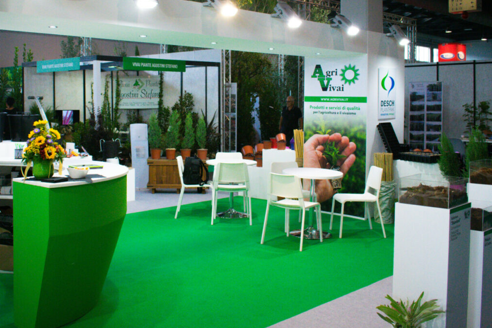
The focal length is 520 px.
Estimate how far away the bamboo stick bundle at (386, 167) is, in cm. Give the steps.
Edge pixels: (383, 152), (383, 181)
True span ~ 39.5 cm
Span in the image = 181 - 152 = 29 px
Distance = focal length * true span / span in the image = 520 * 39.5 / 29 = 708.3 cm
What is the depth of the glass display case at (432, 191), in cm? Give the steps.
Edge pixels: (398, 186), (467, 194)
True span ~ 39.1 cm
Span in the image = sqrt((467 - 398)**2 + (194 - 186)**2) = 69 px
Distance = focal length * true span / span in the image = 520 * 39.1 / 69 = 294.7 cm
